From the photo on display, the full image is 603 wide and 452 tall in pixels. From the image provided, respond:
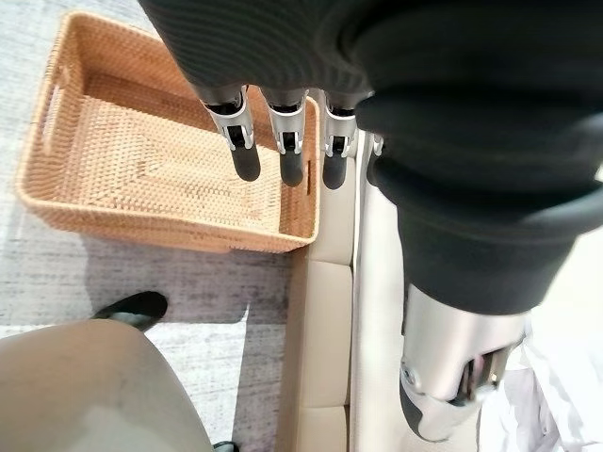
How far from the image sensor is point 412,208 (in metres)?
0.064

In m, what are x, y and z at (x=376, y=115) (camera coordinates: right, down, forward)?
(0.014, -0.027, 0.063)

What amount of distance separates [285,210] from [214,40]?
528mm

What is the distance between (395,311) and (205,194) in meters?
0.388

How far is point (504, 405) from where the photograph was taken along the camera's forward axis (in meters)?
0.395

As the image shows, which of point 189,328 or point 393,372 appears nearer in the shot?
point 393,372

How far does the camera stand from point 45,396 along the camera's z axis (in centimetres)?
14.2

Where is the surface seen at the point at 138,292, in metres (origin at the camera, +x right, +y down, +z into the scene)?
(-0.316, 0.092, 0.554)

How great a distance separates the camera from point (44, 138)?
375 millimetres

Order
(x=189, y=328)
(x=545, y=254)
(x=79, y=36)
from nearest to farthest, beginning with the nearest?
(x=545, y=254) → (x=79, y=36) → (x=189, y=328)

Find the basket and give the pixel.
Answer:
(141,170)

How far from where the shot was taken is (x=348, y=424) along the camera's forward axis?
0.464m

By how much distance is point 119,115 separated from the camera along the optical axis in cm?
49.7

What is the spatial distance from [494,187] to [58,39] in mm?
545

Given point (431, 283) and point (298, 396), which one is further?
point (298, 396)

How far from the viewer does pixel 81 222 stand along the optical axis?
38.7 centimetres

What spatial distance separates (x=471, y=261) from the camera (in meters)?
0.063

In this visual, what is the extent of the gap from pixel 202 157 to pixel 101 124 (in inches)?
6.23
